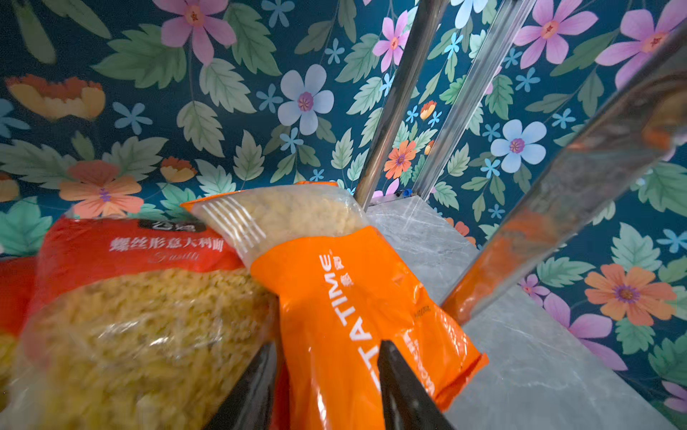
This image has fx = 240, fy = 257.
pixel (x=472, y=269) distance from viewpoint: 0.200 metres
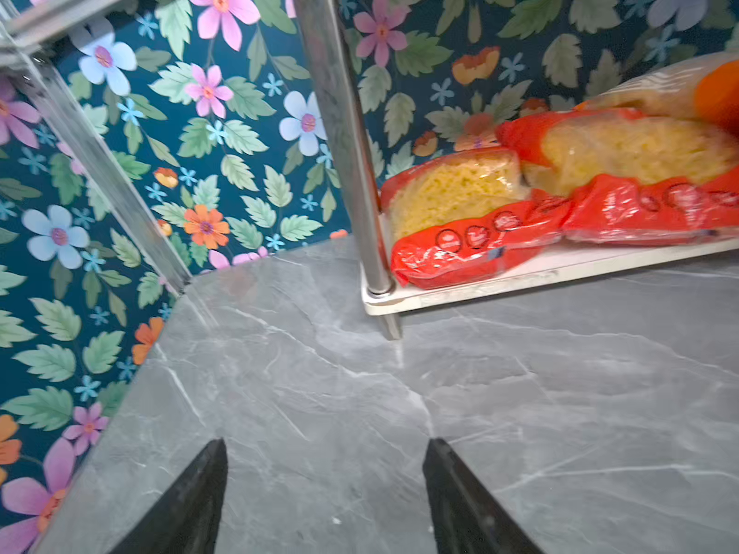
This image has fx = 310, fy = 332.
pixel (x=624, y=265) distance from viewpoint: 0.291 metres
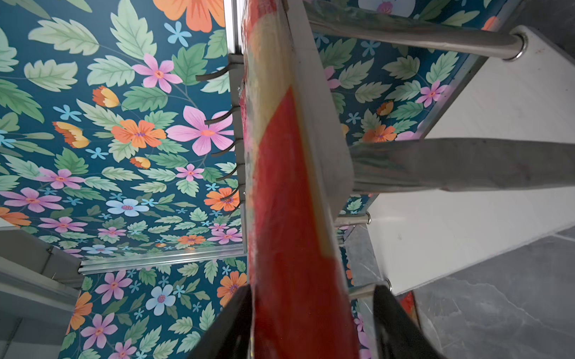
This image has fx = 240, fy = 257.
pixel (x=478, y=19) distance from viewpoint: 0.340 metres
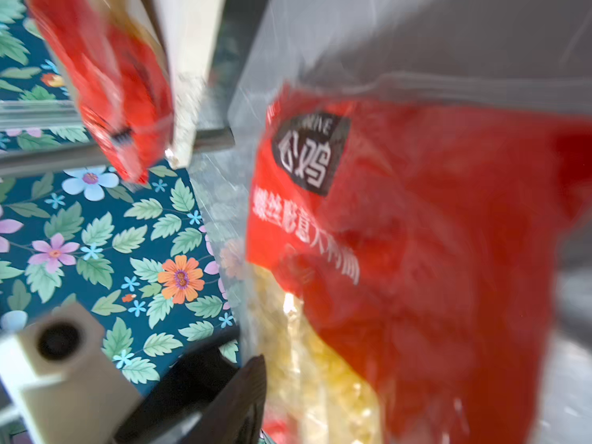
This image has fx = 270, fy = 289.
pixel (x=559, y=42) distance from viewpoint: 0.059 metres
